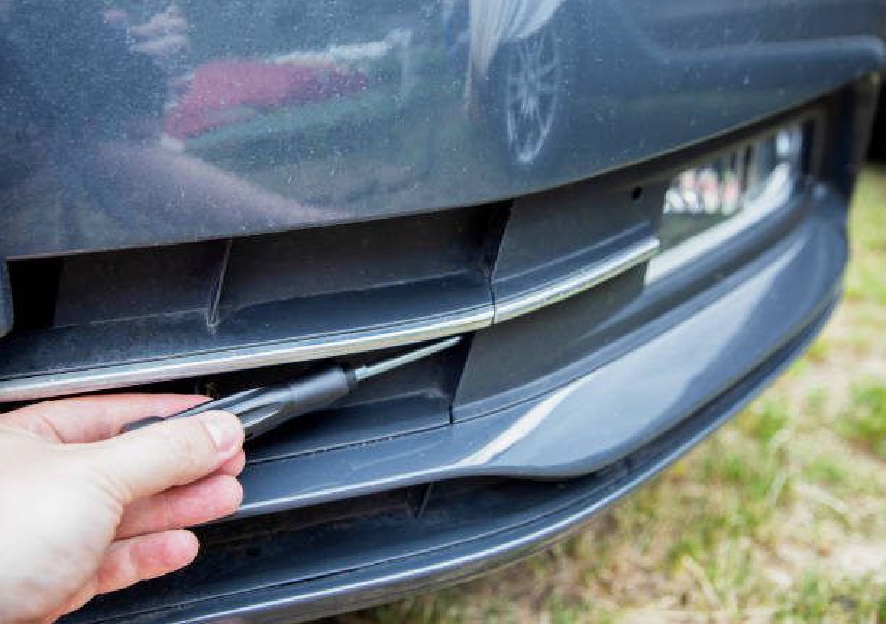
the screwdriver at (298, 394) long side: 17.0 centimetres.
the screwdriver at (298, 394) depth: 66.9 centimetres.
